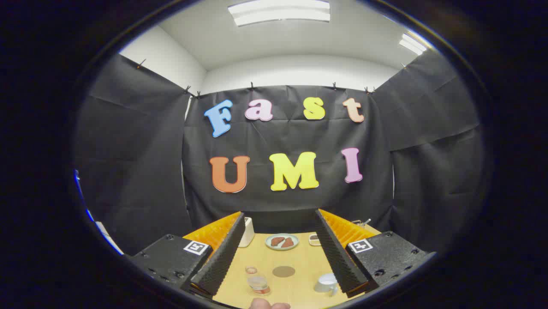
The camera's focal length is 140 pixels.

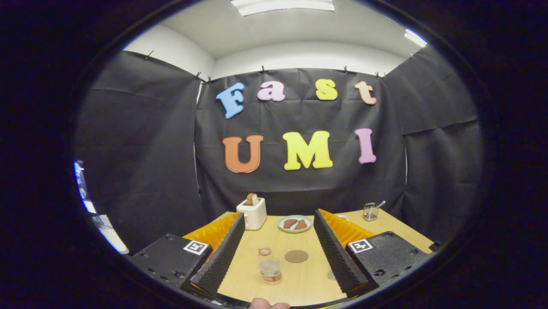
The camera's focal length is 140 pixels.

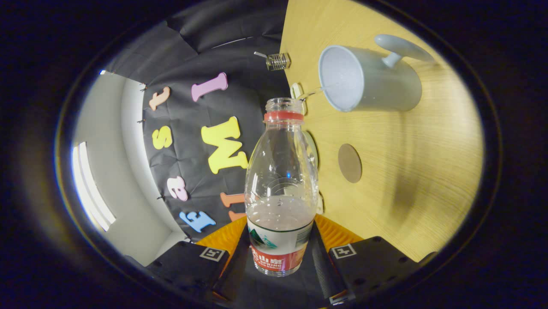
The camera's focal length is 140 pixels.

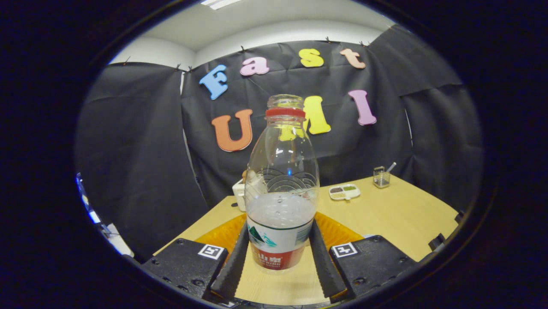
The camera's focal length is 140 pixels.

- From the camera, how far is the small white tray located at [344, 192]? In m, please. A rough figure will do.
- Approximately 0.65 m.
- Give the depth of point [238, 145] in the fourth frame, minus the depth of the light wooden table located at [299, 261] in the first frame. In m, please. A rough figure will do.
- 0.42 m.
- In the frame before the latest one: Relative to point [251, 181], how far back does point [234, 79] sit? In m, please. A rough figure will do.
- Approximately 0.64 m.
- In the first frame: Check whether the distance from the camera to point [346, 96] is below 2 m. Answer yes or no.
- Yes.
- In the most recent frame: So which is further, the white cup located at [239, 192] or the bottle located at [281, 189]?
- The white cup.
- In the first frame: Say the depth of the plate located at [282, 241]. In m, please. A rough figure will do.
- Approximately 0.71 m.
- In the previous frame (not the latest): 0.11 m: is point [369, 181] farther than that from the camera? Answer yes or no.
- Yes.
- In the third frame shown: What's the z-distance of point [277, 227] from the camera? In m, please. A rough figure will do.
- Approximately 0.09 m.
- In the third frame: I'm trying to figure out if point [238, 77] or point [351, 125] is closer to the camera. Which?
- Point [351, 125].
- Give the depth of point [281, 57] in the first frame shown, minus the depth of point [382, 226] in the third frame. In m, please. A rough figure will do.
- 1.20 m.
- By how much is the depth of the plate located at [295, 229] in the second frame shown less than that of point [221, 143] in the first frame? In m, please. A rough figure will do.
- 0.39 m.
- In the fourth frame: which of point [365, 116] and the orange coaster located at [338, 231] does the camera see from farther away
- Point [365, 116].
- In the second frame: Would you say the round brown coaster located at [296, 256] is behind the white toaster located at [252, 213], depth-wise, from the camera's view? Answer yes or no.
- No.
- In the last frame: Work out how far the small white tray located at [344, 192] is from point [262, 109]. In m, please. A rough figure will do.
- Approximately 0.77 m.
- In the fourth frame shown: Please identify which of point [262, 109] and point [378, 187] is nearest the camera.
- Point [378, 187].
